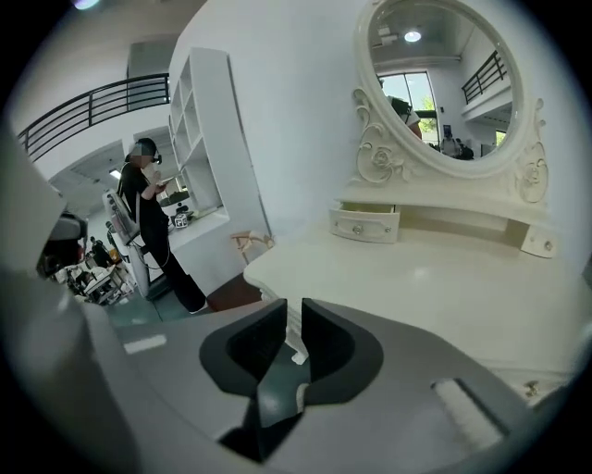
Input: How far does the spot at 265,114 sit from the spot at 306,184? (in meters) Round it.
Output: About 0.47 m
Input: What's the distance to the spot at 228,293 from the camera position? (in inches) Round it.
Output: About 30 in
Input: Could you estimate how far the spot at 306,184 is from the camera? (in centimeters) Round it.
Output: About 69 cm
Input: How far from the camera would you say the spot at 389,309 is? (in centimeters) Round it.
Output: About 18 cm
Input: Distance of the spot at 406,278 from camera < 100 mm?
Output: No
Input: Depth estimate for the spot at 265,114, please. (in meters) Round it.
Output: About 0.62 m
